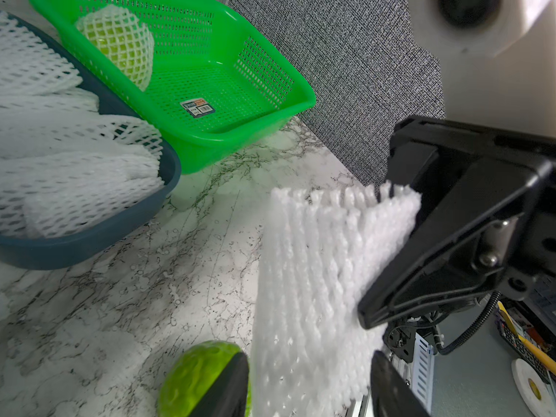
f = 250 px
The distance from the fingertips to the dark blue tray near (60, 251) is 204 mm.
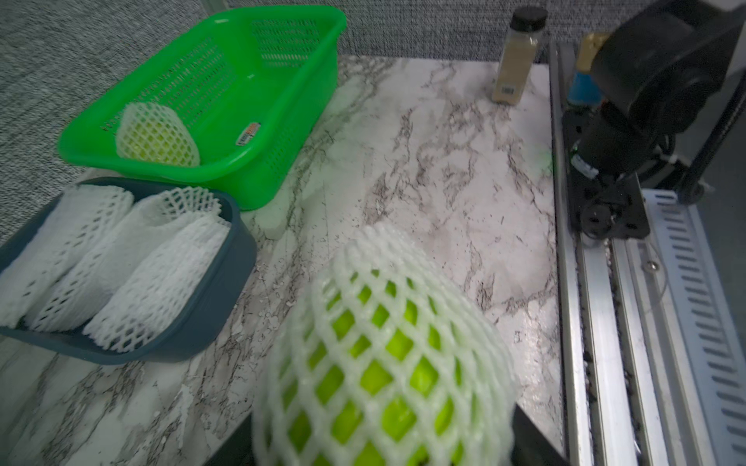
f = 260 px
The distance from the fingertips to the spice bottle is 420 mm.
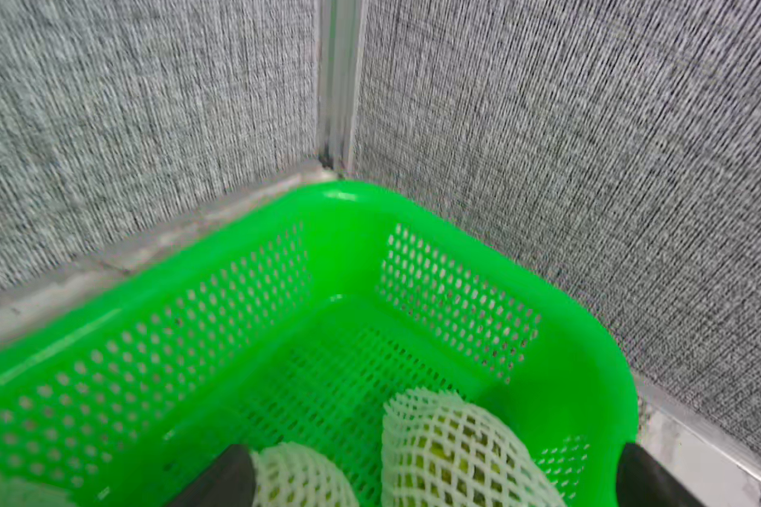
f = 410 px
The distance from the fingertips to the netted custard apple is 110 mm.
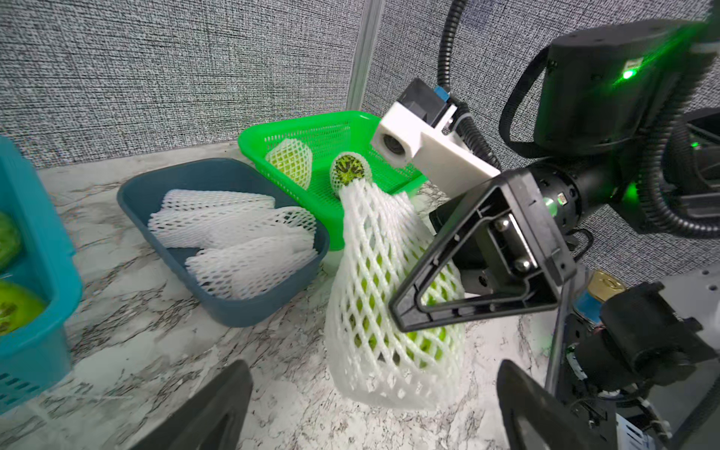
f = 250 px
The distance from the fingertips to the sleeved custard apple near (373, 312) is 30 mm.
